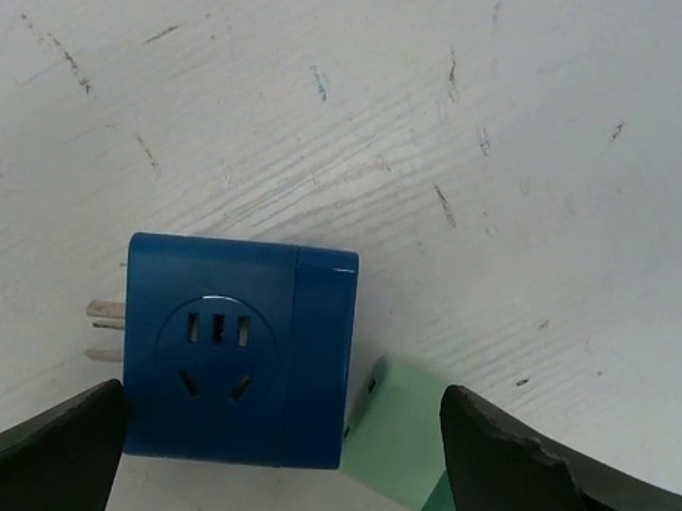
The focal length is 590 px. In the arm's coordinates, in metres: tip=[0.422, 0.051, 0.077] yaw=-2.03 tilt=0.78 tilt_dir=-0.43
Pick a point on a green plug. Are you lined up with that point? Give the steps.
Green plug: pixel (404, 452)
Where the gripper would land if lowered vertically: (283, 398)
Gap right in the picture ≈ 0.037 m
Gap up in the picture ≈ -0.024 m
Picture right, in the arm's axes = (cos(yaw), sin(yaw)) = (cos(-2.03), sin(-2.03)) = (-0.443, -0.896)
Picture up, in the arm's axes = (-sin(yaw), cos(yaw)) = (0.896, -0.443)
Move = gap right × picture right + gap up × picture up = 0.037 × (-0.443, -0.896) + (-0.024) × (0.896, -0.443) = (-0.038, -0.023) m
Target = tip + move = (0.422, 0.051) + (-0.038, -0.023) = (0.384, 0.028) m
Distance to move = √((-0.038)² + (-0.023)²) = 0.044 m
Lined up (within 0.02 m)? 0.044 ≥ 0.02, so no
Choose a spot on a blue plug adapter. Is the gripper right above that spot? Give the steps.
Blue plug adapter: pixel (234, 349)
Where the gripper would land if lowered vertically: (283, 398)
Gap right in the picture ≈ -0.012 m
Gap up in the picture ≈ 0.013 m
Picture right, in the arm's axes = (cos(yaw), sin(yaw)) = (cos(-2.03), sin(-2.03)) = (-0.443, -0.896)
Picture up, in the arm's axes = (-sin(yaw), cos(yaw)) = (0.896, -0.443)
Move = gap right × picture right + gap up × picture up = -0.012 × (-0.443, -0.896) + 0.013 × (0.896, -0.443) = (0.017, 0.005) m
Target = tip + move = (0.422, 0.051) + (0.017, 0.005) = (0.439, 0.056) m
Distance to move = √(0.017² + 0.005²) = 0.018 m
Lined up (within 0.02 m)? 0.018 < 0.02, so yes
